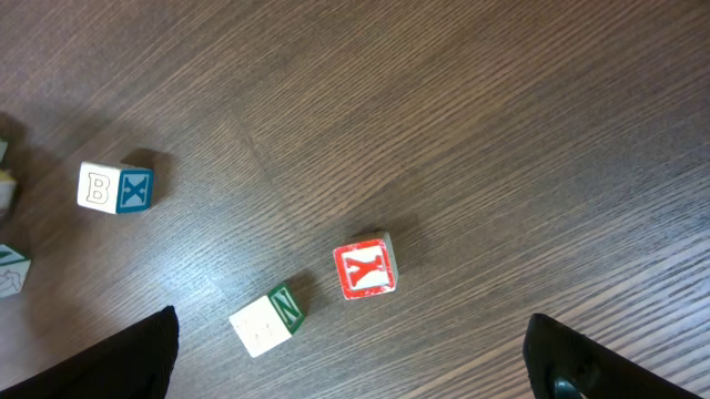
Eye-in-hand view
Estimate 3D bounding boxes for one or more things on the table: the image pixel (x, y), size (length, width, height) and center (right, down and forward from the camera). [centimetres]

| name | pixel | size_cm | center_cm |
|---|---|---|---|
| white toy block | [272, 319] | [3.5, 2.9, 3.0] | [-5.2, 7.4, 22.8] |
| white toy block | [122, 188] | [3.4, 3.0, 3.0] | [-16.0, -0.9, 24.2] |
| blue letter block | [135, 186] | [2.8, 0.5, 2.6] | [-14.8, -0.6, 24.2] |

